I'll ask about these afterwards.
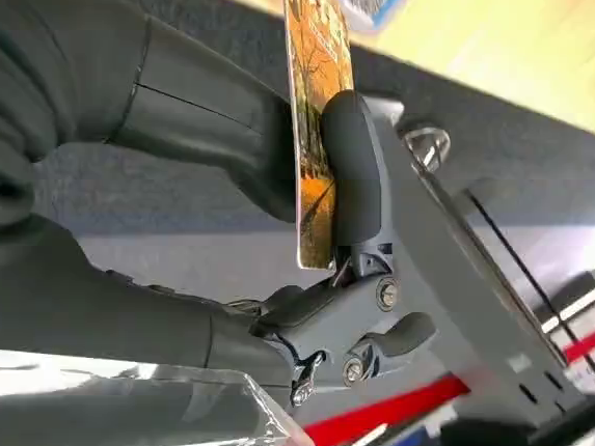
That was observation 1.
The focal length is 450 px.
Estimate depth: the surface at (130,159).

1.27 metres.

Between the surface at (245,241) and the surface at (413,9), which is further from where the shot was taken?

The surface at (245,241).

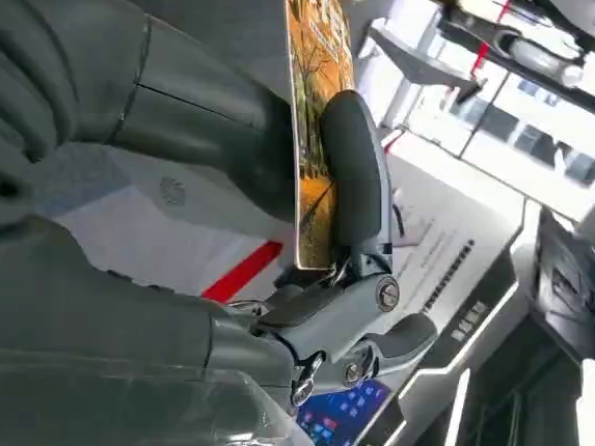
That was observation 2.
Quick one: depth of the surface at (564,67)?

1.64 metres.

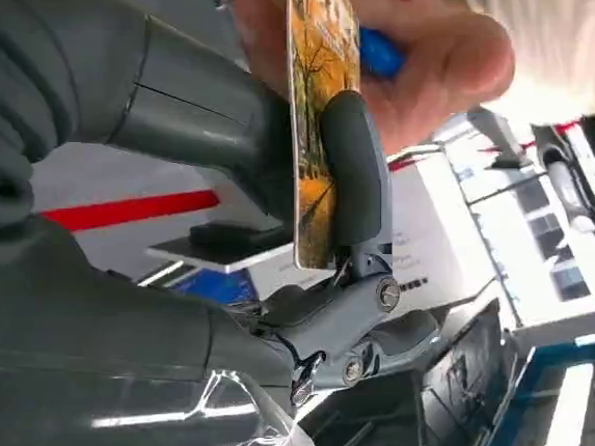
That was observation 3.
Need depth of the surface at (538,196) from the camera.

4.89 metres.

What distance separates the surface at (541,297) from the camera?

4.92 metres.

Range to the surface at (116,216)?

1.00 metres.

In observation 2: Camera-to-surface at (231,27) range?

1.97 metres.

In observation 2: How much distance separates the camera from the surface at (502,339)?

5.27 metres.

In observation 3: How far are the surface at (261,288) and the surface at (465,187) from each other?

3.12 metres.

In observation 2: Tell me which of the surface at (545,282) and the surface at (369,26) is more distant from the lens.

The surface at (369,26).

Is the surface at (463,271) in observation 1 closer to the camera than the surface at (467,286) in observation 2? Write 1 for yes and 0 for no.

1

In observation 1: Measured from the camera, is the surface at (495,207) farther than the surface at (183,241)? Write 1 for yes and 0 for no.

1

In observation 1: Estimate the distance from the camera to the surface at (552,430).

0.81 metres.

